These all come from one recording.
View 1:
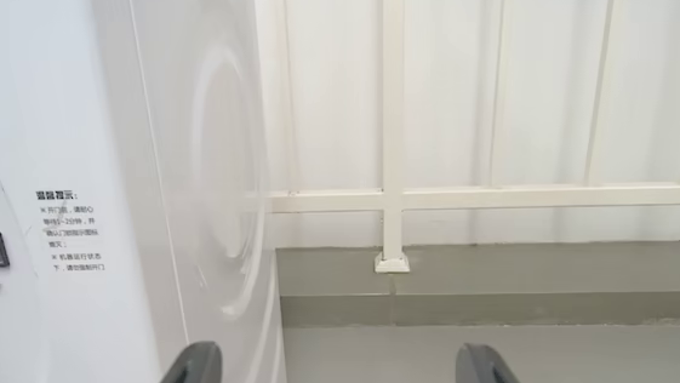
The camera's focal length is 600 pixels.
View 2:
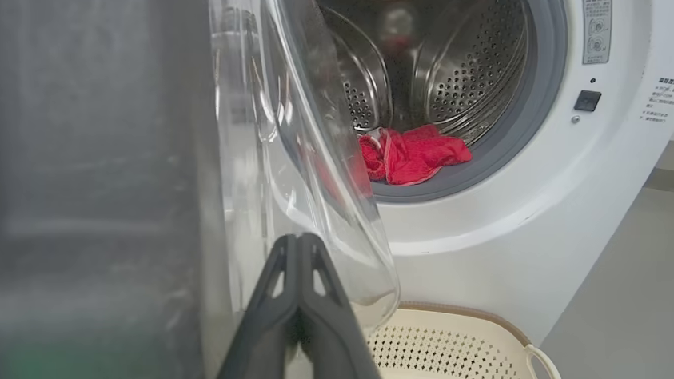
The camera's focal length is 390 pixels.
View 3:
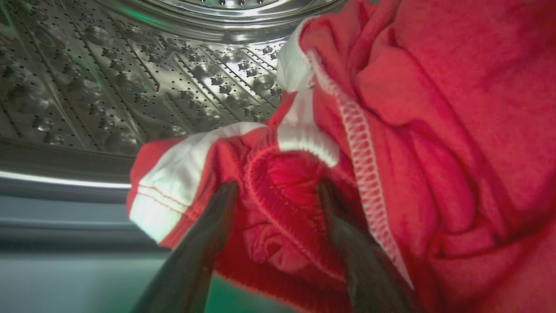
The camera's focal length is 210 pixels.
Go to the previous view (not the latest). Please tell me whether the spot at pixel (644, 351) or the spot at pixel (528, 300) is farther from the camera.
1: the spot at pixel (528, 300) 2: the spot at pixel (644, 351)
2
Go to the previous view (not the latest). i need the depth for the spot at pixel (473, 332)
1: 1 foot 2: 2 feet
2
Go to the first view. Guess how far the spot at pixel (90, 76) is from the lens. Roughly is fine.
1 foot.
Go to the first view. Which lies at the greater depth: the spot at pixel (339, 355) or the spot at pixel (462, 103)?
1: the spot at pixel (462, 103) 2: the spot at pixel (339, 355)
1
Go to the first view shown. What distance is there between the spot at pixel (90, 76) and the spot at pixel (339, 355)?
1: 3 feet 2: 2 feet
1
